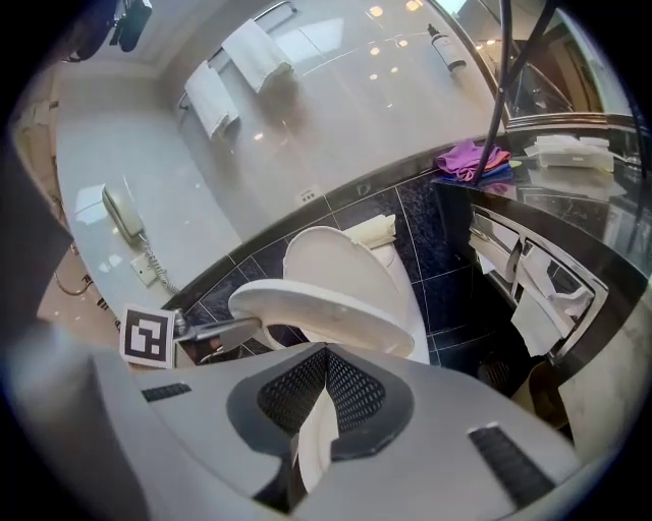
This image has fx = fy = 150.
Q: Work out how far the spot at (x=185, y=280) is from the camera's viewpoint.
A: 418 millimetres
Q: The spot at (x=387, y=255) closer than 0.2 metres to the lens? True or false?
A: false
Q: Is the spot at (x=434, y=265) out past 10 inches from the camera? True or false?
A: true
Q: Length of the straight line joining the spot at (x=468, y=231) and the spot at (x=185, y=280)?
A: 864 millimetres
